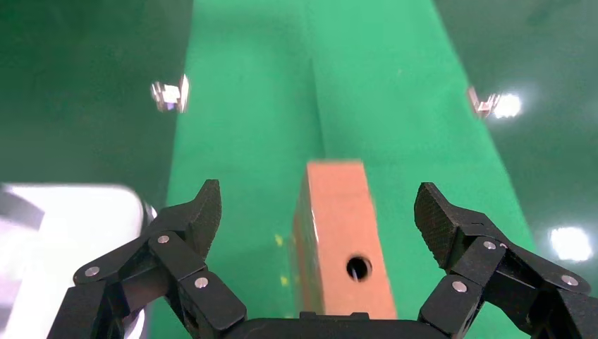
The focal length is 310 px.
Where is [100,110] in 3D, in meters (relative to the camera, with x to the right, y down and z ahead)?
(-0.413, -0.128, 0.627)

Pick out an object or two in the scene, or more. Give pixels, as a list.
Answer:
- box [338,227]

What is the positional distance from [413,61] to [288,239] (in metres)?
0.480

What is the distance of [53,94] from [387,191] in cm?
71.6

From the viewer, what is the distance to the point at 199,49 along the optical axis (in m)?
0.695

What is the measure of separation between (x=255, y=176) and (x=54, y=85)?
20.10 inches

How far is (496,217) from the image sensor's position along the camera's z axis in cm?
50.6

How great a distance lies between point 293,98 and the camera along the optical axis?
0.628 metres

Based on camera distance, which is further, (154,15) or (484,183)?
(154,15)

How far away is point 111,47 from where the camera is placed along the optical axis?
0.708 m

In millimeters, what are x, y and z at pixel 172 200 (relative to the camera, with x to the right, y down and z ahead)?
(-222, 48, 529)

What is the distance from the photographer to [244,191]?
0.532m

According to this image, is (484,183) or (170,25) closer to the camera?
(484,183)

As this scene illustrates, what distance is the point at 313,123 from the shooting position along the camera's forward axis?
0.599 metres

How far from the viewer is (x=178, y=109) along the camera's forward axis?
0.621 metres

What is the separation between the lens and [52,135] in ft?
1.979

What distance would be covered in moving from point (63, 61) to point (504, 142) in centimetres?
95.3
